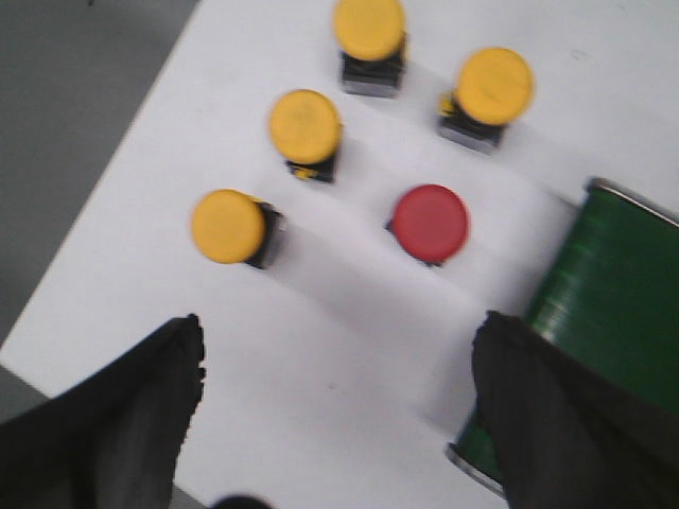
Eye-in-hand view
For this image, determine the depth of the yellow button seen at (368, 25).
(a) 4 inches (b) 5 inches (c) 7 inches (d) 11 inches
(d) 11 inches

Give me the range from the camera to the red button seen at (430, 223).
(a) 22 inches (b) 2 inches (c) 10 inches (d) 5 inches
(c) 10 inches

Does the red button seen at (430, 223) measure wider than 2 inches across?
(a) Yes (b) No
(b) No

